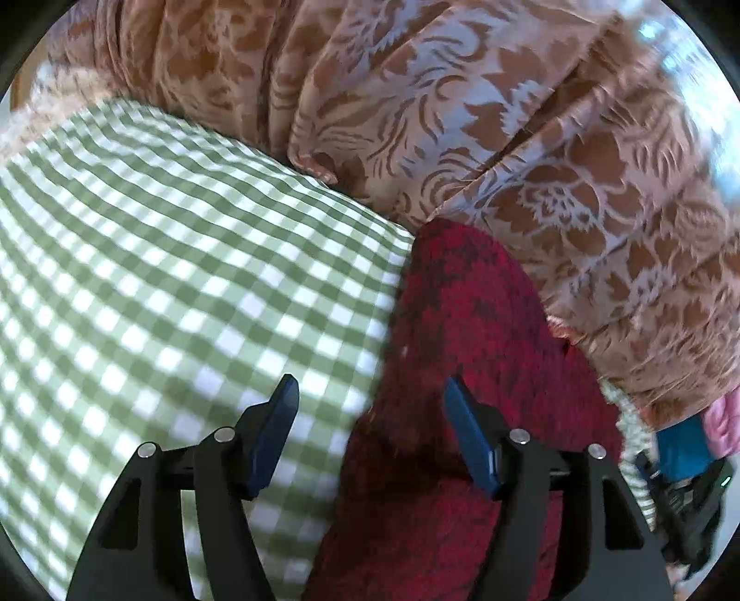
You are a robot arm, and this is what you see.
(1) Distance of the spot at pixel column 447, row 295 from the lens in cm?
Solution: 18.5
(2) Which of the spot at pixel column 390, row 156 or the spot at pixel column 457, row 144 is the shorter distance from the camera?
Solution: spot at pixel column 457, row 144
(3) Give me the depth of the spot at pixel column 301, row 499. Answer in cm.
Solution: 12.7
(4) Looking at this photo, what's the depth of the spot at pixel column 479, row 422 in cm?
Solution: 8.4
